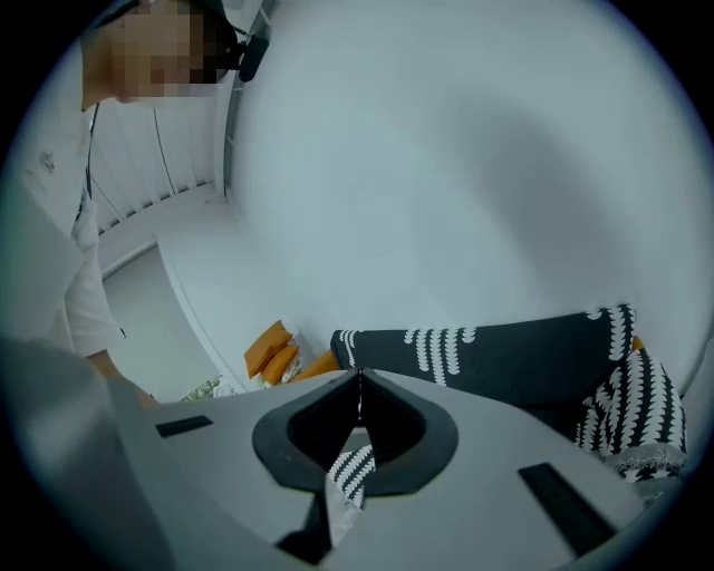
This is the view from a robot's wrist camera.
- 4400 millimetres — is the spot at pixel [310, 356] closer than that to the camera?
- yes
- 2000 millimetres — is the spot at pixel [375, 272] closer than that to the camera?
- yes
- Give me the difference in range between the spot at pixel [235, 303] and the spot at pixel [289, 258], the first being farther. Answer in a sentence.
- Along the depth axis, the spot at pixel [235, 303] lies beyond the spot at pixel [289, 258] by 342 millimetres.
- Need depth of the spot at pixel [453, 223] from the camera. Answer in a sentence.
- The estimated depth of the spot at pixel [453, 223] from the camera is 428 millimetres.
